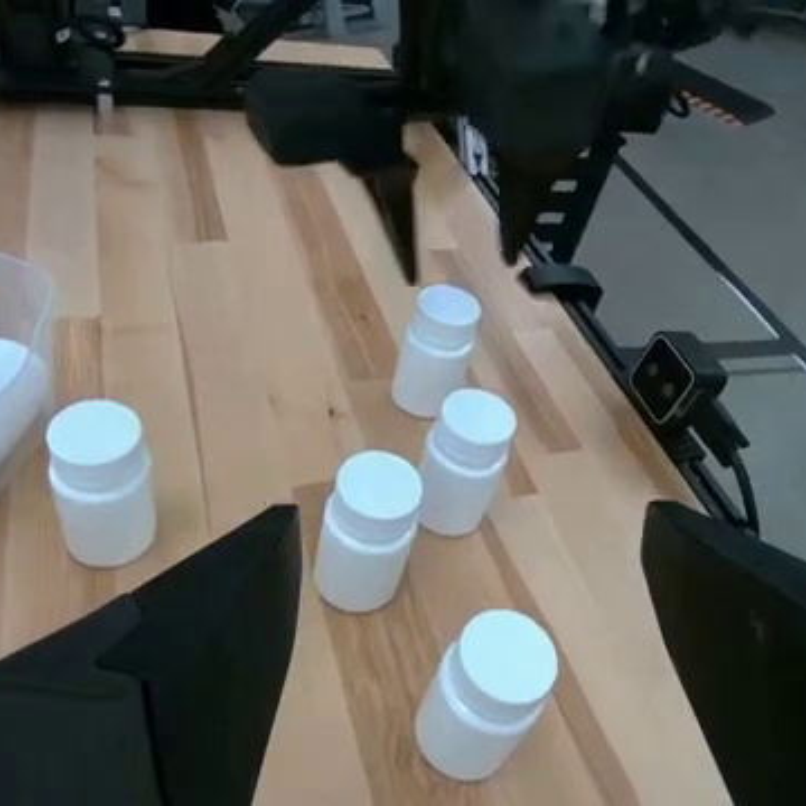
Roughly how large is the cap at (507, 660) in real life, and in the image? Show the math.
Actual size ≈ 3.8 cm
Endpoints: (465, 703), (541, 627)
Size in pixels = sqrt((541 - 465)^2 + (703 - 627)^2) = 107 px
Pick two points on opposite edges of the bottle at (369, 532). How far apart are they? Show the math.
Actual size ≈ 3.8 cm
Endpoints: (322, 523), (412, 540)
Size in pixels = sqrt((412 - 322)^2 + (540 - 523)^2) = 92 px
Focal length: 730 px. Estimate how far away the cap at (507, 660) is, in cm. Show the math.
Depth = focal length * actual size / size in pixels = 730 * 3.8 / 107 = 25.9 cm
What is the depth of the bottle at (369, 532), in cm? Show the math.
Depth = focal length * actual size / size in pixels = 730 * 3.8 / 92 = 30.2 cm
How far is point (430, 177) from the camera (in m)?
0.659
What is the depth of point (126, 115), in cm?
63.5
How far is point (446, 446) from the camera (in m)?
0.335
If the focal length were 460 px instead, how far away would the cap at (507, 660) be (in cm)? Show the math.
Depth = focal length * actual size / size in pixels = 460 * 3.8 / 107 = 16.3 cm
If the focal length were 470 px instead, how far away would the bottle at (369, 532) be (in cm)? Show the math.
Depth = focal length * actual size / size in pixels = 470 * 3.8 / 92 = 19.4 cm
